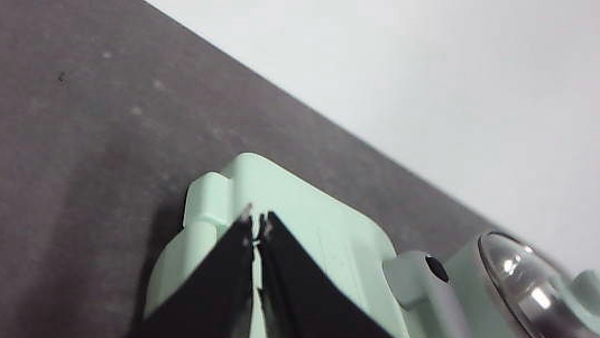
Relative to the jaws and in their own frame, the lid @ (561, 311) is 8.7 in to the right, 7.9 in down and 7.6 in forward.
